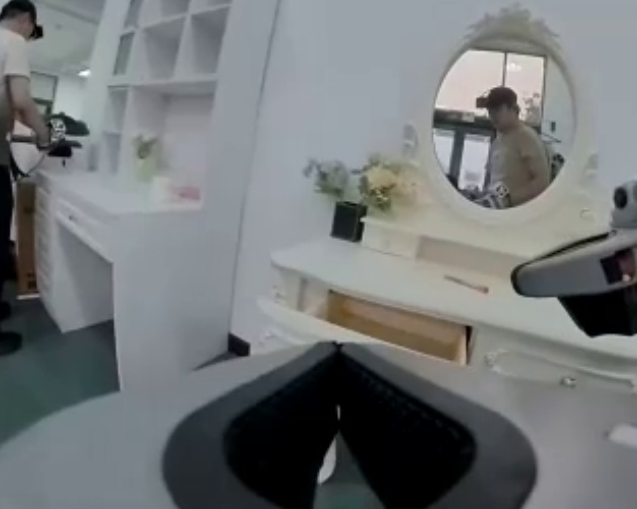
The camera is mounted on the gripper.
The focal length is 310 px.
Q: how far between the drawer located at (399, 328) and pixel (428, 82)
In inches, please. A rough figure will do. Tell me briefly.
A: ~32 inches
Q: how far between pixel (340, 255) and pixel (257, 9)
In inches, please. A rough figure will do. Tell me briefly.
A: ~45 inches
Q: how far between pixel (58, 271) and pixel (104, 117)
In inches, please. A rough figure will do. Tell me briefly.
A: ~38 inches
Q: how far between pixel (448, 328) and pixel (119, 306)
In inches, please. A rough figure will do. Tell me briefly.
A: ~42 inches
